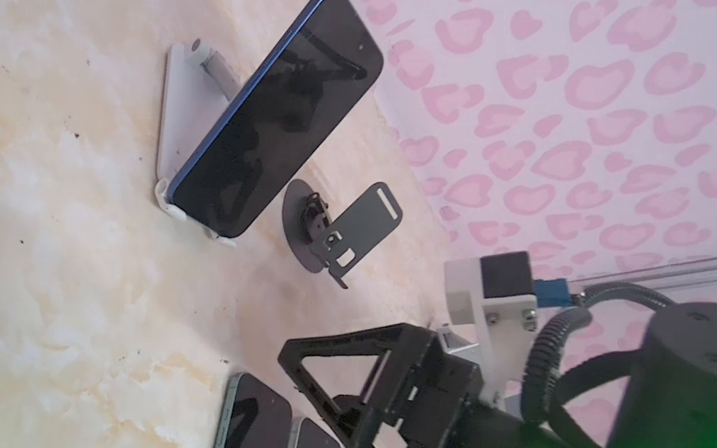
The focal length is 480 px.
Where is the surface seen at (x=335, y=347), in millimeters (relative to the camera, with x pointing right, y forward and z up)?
(-14, 265, -65)

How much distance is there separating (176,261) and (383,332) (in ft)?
0.471

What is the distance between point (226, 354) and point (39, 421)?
0.148 m

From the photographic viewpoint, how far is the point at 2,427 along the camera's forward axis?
0.173m

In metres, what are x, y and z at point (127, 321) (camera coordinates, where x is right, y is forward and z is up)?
(-0.134, 0.251, -0.052)

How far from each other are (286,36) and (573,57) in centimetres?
55.6

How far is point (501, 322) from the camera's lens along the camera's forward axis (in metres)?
0.301

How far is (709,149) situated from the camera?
83.5 cm

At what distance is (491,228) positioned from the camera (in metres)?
0.959

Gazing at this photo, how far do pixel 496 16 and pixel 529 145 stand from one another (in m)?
0.206

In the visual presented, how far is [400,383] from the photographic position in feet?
0.761

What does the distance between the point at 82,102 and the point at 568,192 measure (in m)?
0.796

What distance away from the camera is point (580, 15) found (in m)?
0.702

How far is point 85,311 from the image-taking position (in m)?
0.228

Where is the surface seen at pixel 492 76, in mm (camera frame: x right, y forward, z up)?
(165, 755, 180)

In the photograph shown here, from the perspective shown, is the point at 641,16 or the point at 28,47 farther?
the point at 641,16

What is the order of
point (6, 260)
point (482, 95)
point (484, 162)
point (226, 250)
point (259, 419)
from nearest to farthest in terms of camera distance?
point (6, 260), point (259, 419), point (226, 250), point (482, 95), point (484, 162)

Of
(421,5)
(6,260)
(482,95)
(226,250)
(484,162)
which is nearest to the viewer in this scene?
(6,260)

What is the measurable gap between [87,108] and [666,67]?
0.719 meters

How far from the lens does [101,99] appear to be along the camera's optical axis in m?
0.274

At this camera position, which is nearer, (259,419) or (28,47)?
(28,47)

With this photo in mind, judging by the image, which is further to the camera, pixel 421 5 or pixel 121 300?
pixel 421 5

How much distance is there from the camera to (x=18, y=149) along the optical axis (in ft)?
0.705
